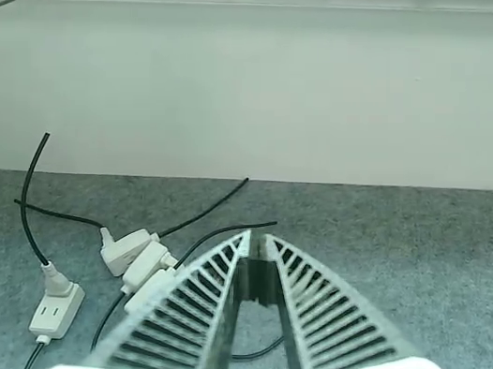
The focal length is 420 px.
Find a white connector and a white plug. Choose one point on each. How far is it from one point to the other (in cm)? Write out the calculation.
White connector: at (56, 310), depth: about 39.6 cm
White plug: at (155, 257), depth: about 42.2 cm
Difference in the image plane: about 9.4 cm
Depth difference = 42.2 - 39.6 = 2.6 cm
Total distance = sqrt(difference in the image plane^2 + depth difference^2) = sqrt(9.4^2 + 2.6^2) = 9.8 cm
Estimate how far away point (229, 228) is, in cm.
47.4
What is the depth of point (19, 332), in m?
0.401
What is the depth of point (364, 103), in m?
0.435
